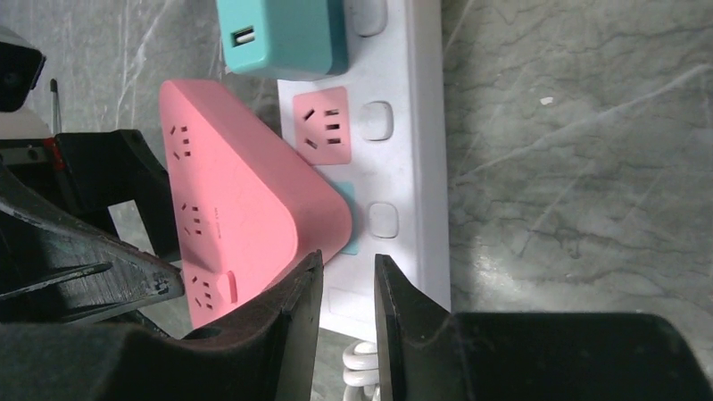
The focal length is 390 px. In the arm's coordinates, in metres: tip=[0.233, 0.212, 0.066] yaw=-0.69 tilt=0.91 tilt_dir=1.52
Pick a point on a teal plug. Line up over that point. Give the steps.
Teal plug: pixel (283, 35)
Where the gripper would land: (385, 247)
Offset right in the picture ≈ -0.016 m
Offset up in the picture ≈ 0.081 m
Picture right, in the arm's axes = (cos(yaw), sin(yaw)) = (cos(-0.69), sin(-0.69)) = (0.771, -0.637)
Picture up, in the arm's axes = (-sin(yaw), cos(yaw)) = (0.637, 0.771)
Move = offset right × picture right + offset up × picture up = -0.016 × (0.771, -0.637) + 0.081 × (0.637, 0.771) = (0.039, 0.073) m
Target = tip + move = (0.233, 0.212) + (0.039, 0.073) = (0.272, 0.285) m
Distance to move = √(0.039² + 0.073²) = 0.083 m
Lined up already (within 0.02 m)? 0.083 ≥ 0.02, so no
